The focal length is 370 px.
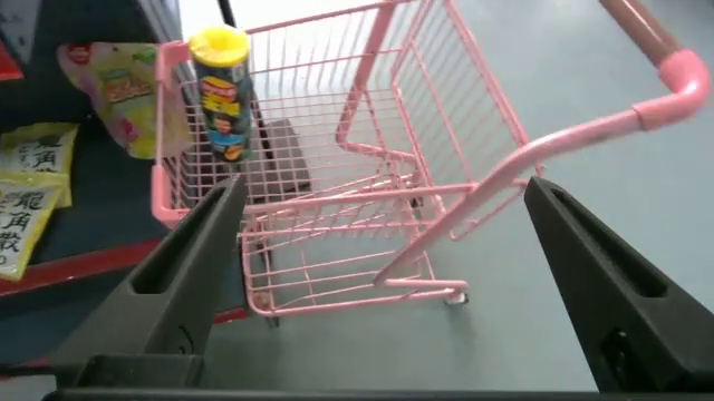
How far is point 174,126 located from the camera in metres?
0.552

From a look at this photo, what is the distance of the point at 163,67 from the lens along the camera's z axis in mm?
528

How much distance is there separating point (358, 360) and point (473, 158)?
2.758ft

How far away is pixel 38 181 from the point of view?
25.01 inches

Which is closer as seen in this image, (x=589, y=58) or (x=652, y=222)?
(x=652, y=222)

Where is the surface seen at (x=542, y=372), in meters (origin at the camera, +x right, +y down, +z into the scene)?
(0.559, 0.514, 1.085)

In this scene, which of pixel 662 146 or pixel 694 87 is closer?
pixel 694 87

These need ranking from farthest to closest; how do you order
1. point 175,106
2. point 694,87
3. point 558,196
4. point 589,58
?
point 589,58
point 175,106
point 694,87
point 558,196

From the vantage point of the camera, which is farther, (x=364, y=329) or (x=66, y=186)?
(x=364, y=329)

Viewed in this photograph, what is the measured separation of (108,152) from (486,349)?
110.3cm

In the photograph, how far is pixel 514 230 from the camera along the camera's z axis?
50.91 inches

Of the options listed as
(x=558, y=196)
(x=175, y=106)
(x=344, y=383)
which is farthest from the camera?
(x=344, y=383)

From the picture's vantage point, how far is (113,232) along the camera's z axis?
0.622 m

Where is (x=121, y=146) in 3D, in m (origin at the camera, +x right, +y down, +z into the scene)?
(-0.446, -0.104, 0.692)

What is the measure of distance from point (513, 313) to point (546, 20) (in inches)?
59.18

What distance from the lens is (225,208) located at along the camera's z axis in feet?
0.354

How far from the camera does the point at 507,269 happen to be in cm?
122.5

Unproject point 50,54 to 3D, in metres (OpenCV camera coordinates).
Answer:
(-0.492, -0.238, 0.588)

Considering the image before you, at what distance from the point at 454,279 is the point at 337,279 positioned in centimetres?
38.8

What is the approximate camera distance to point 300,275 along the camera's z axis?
3.605ft

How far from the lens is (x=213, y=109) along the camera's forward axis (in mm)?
492

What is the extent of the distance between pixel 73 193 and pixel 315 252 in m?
0.660

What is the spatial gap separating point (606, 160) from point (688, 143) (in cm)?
41.4
